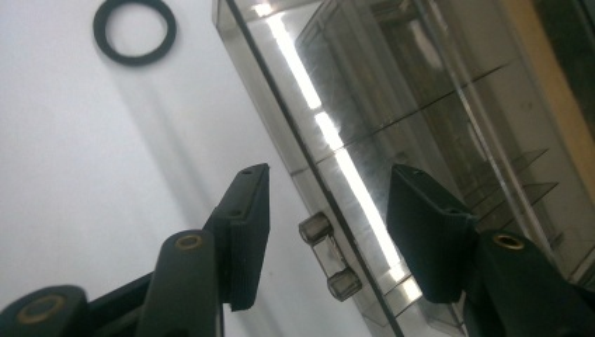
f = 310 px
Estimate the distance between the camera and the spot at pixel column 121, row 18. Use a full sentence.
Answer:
From where the picture was taken, the spot at pixel column 121, row 18 is about 0.182 meters away.
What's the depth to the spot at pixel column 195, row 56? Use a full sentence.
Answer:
The spot at pixel column 195, row 56 appears at a camera distance of 0.195 meters.
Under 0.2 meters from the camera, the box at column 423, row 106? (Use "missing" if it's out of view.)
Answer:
Yes
